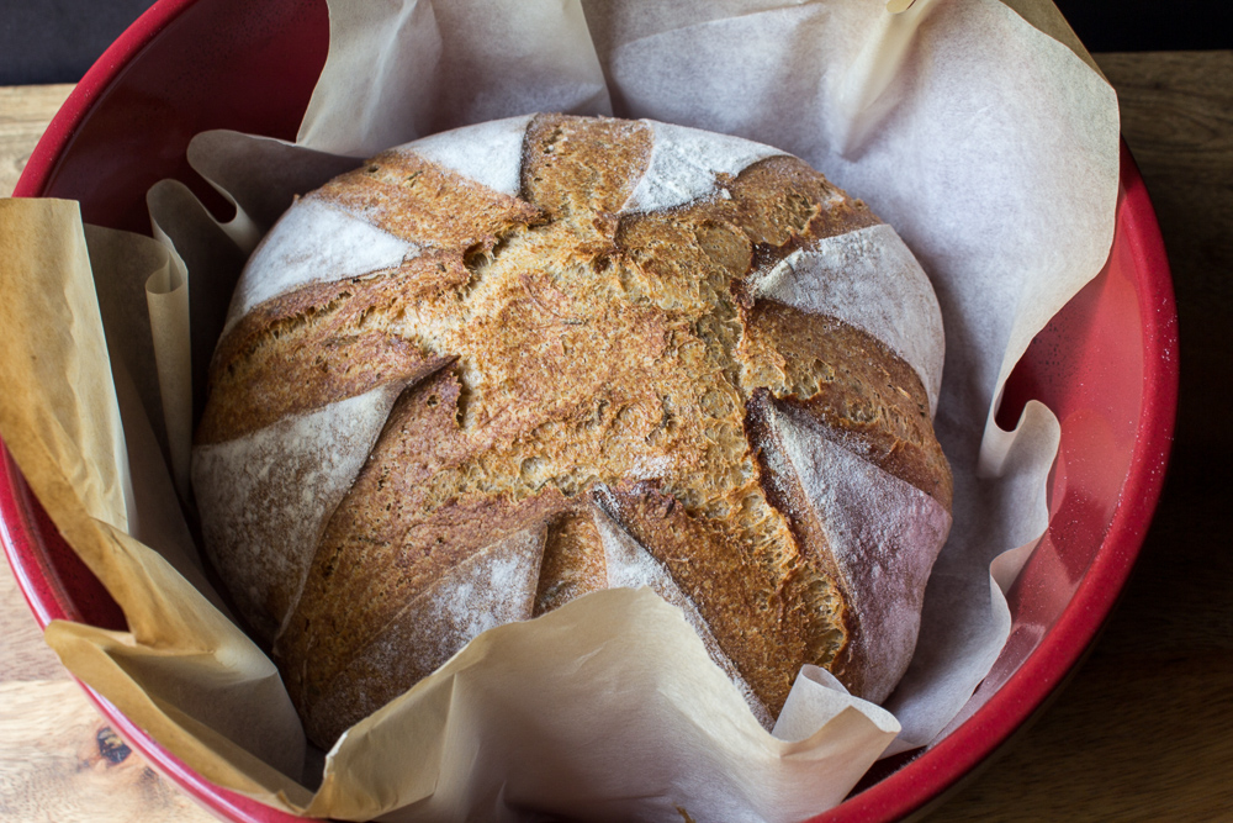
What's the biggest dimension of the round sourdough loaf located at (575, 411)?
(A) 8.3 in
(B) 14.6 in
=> A
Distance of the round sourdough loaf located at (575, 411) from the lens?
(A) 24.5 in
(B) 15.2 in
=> B
